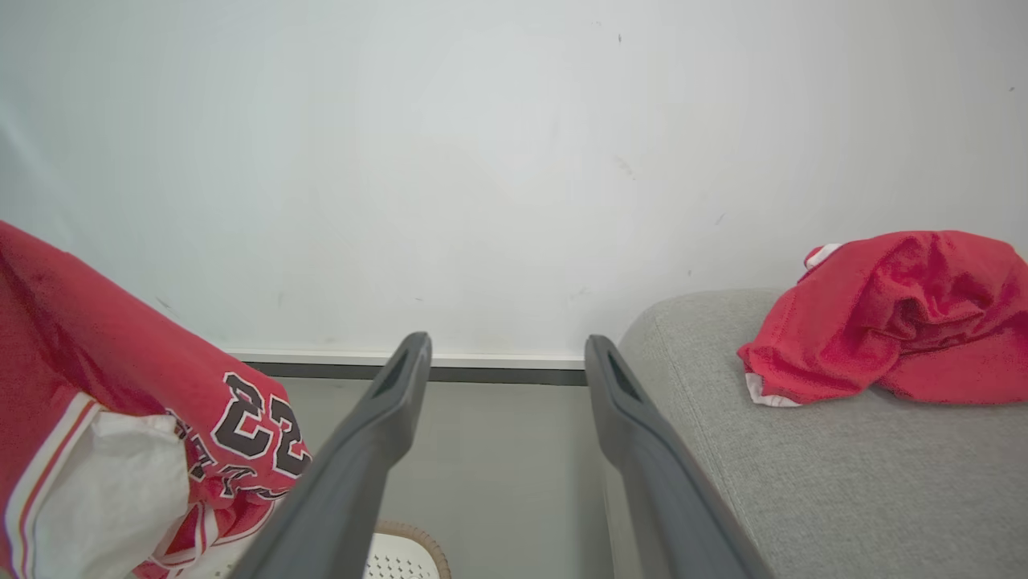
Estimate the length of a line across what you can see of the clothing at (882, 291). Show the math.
Actual size ≈ 10.1 cm
Edges: (882, 236), (883, 387)
Size in the image = sqrt((883 - 882)^2 + (387 - 236)^2) = 151 px
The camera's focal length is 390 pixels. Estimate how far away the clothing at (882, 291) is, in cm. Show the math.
Distance from the camera = focal length * actual size / size in the image = 390 * 10.1 / 151 = 26.1 cm
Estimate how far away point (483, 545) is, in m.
0.540
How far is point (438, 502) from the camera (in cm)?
59.8
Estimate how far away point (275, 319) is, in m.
0.784
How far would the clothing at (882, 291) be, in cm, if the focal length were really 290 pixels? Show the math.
Distance from the camera = focal length * actual size / size in the image = 290 * 10.1 / 151 = 19.4 cm
